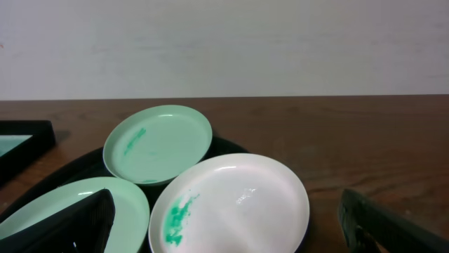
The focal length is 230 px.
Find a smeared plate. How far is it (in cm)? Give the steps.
Pixel: (158, 143)
Endpoints: (111, 173), (202, 114)
Span in the image = sqrt((202 - 111)^2 + (173 - 114)^2) = 108 px
Physical span: about 17.6 cm
Distance from the camera = focal length * physical span / span in the image = 230 * 17.6 / 108 = 37.5 cm
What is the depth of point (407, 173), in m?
0.33
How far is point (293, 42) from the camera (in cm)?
53.1
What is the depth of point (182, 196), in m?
0.29
